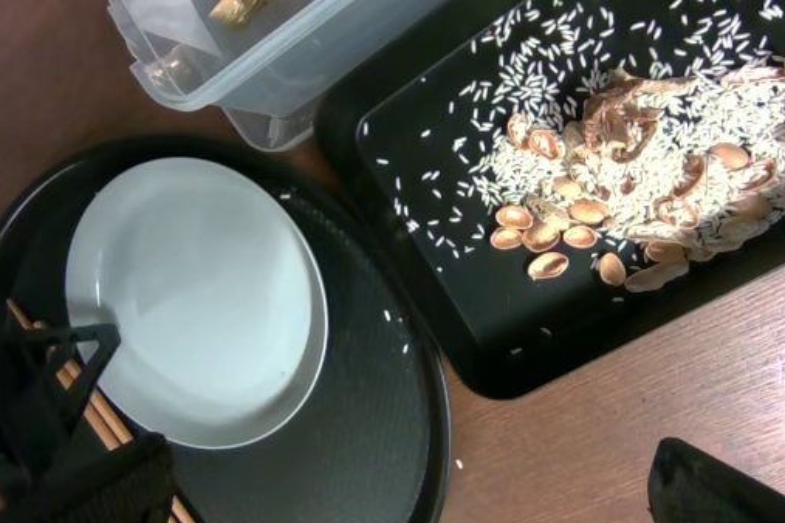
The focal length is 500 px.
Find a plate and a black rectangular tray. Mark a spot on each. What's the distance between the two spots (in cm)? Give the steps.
Plate: at (191, 265), depth ≈ 33.3 cm
Black rectangular tray: at (491, 311), depth ≈ 29.6 cm
Difference in the image plane ≈ 19.5 cm
Depth difference = 33.3 - 29.6 = 3.7 cm
Straight-line distance = sqrt(difference in the image plane^2 + depth difference^2) = sqrt(19.5^2 + 3.7^2) = 19.8 cm
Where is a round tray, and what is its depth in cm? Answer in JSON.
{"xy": [325, 492], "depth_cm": 33.8}
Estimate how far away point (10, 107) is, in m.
0.35
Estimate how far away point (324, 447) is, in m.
0.33
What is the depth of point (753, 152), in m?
0.25
